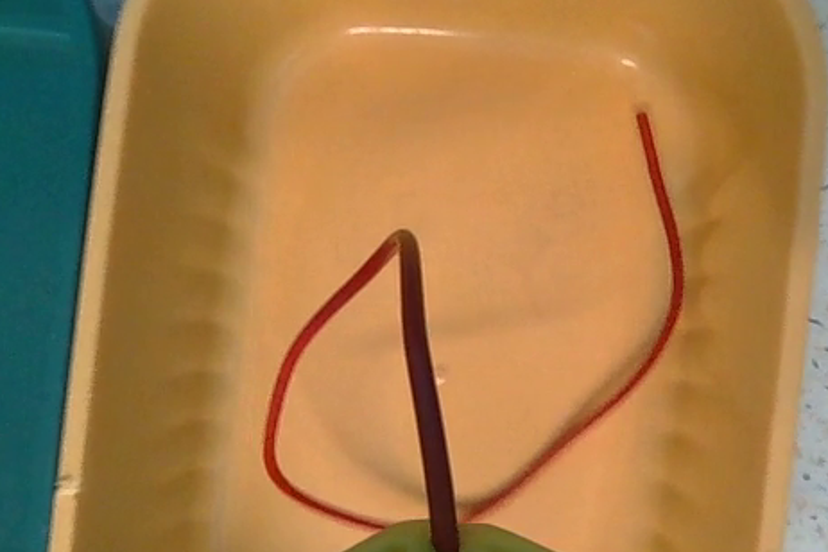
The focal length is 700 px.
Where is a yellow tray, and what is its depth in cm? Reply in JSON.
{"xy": [361, 52], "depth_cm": 21.9}
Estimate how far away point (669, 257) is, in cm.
21.4
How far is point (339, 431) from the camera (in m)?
0.22
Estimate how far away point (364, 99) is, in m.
0.22
